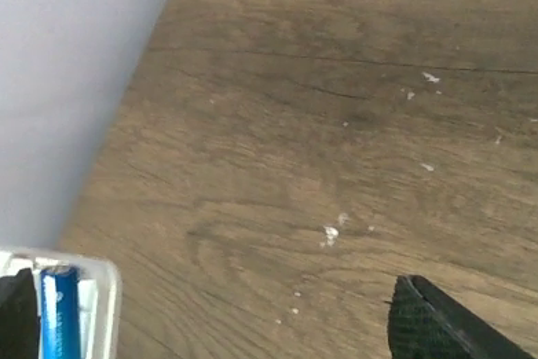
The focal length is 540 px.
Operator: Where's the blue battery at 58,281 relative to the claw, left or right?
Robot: Left
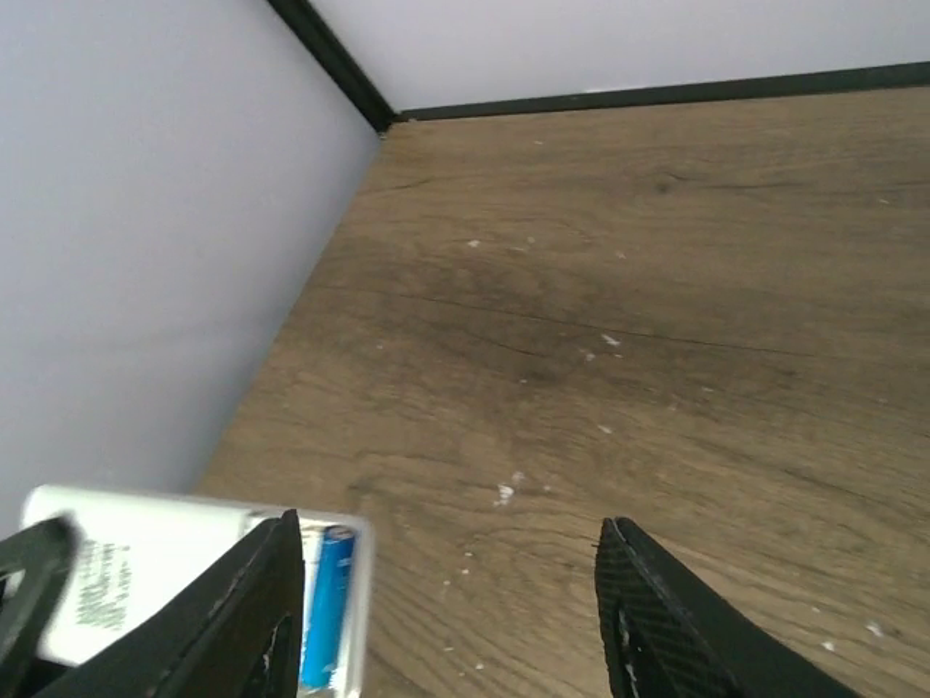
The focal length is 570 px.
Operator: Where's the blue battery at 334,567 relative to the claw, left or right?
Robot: Left
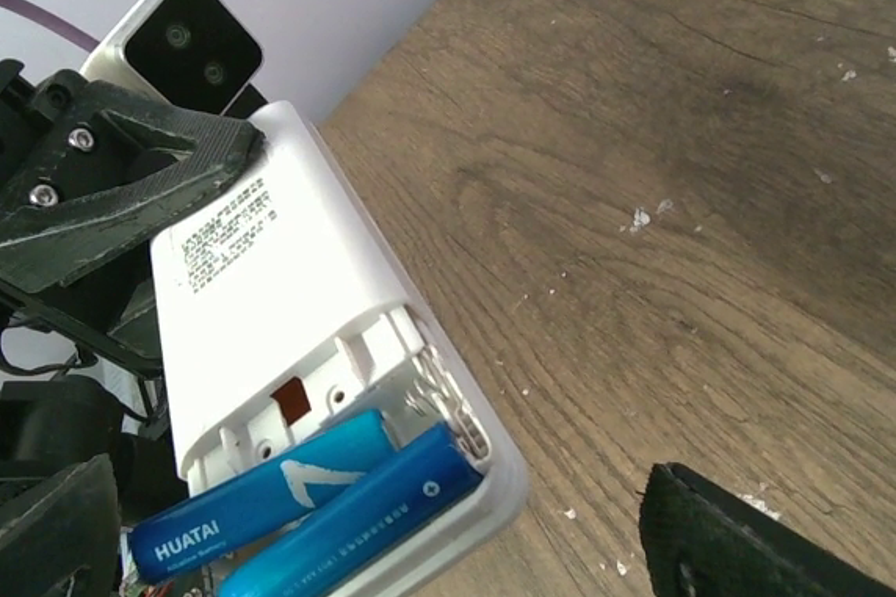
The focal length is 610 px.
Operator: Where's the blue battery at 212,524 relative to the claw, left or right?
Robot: Left
